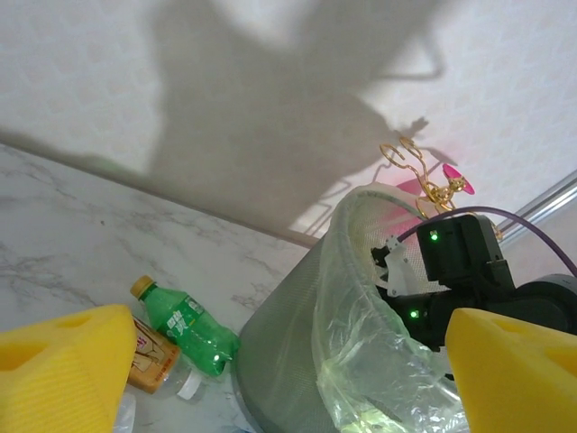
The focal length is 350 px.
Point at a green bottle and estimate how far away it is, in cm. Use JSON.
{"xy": [177, 316], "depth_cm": 43.9}
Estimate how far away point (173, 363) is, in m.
0.402
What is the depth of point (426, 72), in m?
0.531
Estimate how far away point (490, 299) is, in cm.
31.4
